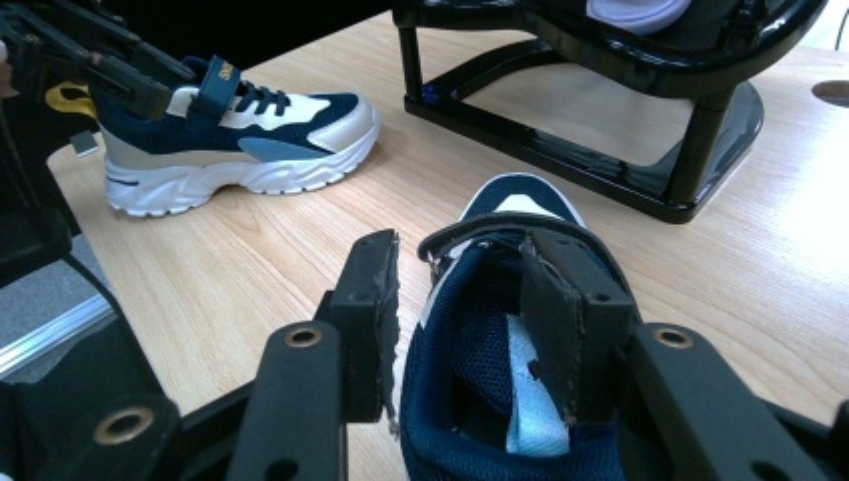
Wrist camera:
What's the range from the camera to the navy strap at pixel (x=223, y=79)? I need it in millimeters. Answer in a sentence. Its depth is about 305mm.
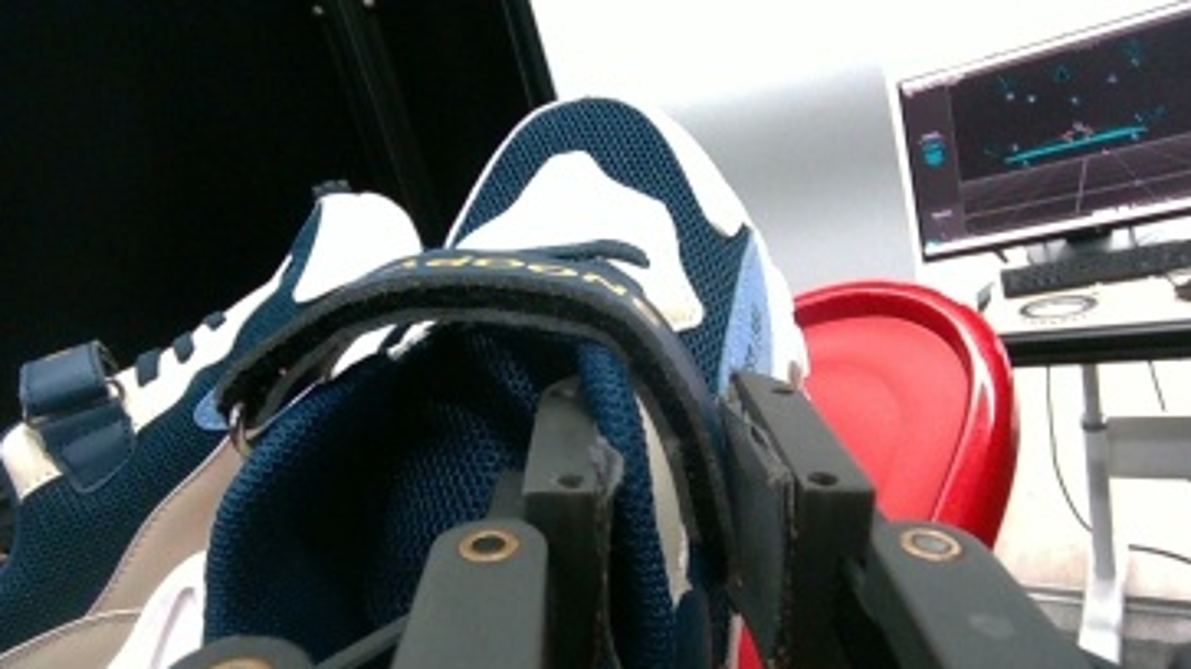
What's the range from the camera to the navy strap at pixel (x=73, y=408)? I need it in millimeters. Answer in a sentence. Its depth is about 210mm.
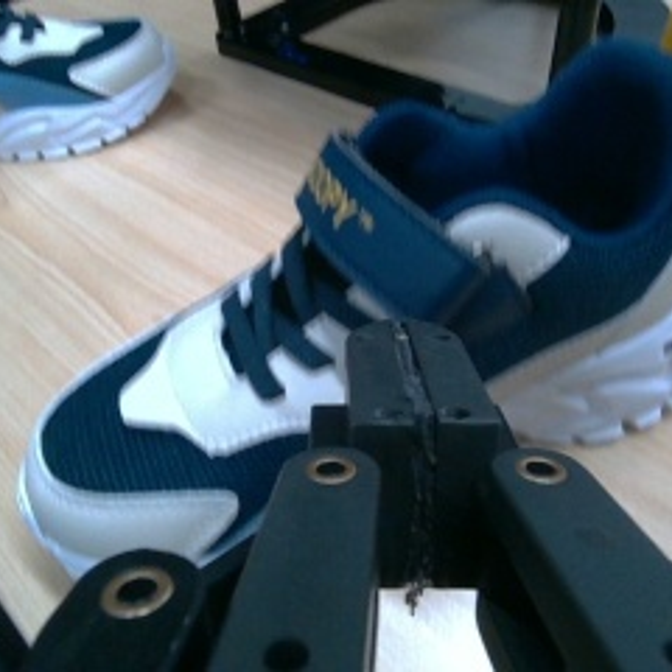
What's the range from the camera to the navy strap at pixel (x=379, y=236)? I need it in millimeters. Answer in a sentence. Its depth is about 129mm.
